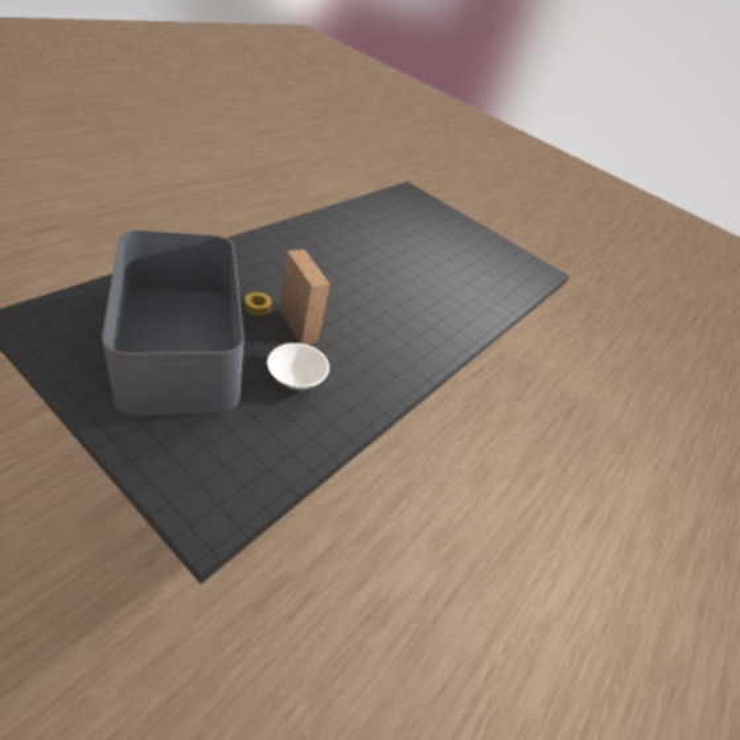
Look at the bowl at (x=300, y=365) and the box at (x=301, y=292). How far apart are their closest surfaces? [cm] about 3.6 cm
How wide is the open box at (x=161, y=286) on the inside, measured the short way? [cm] about 18.8 cm
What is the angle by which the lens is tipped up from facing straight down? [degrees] about 47 degrees
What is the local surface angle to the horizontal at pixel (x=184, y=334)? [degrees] about 0 degrees
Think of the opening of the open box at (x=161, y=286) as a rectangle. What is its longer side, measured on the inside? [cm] about 31.4 cm
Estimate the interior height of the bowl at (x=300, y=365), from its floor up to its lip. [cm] about 3.4 cm
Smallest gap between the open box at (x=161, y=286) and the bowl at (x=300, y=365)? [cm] about 4.8 cm
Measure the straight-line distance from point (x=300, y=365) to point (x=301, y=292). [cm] about 13.4 cm
